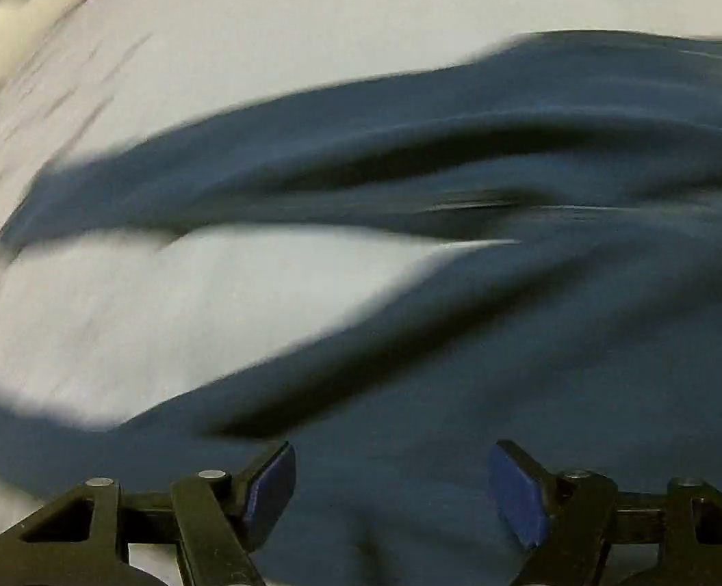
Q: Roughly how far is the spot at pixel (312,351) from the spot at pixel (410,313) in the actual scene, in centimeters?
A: ~5.2 cm.
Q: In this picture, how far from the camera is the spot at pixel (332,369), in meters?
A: ~0.246 m.
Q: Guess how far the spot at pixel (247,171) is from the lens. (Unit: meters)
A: ~0.352 m.
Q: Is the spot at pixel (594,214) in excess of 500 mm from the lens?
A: No.
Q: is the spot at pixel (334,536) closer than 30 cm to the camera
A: Yes.
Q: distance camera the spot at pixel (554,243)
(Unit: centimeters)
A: ~23.5 cm.
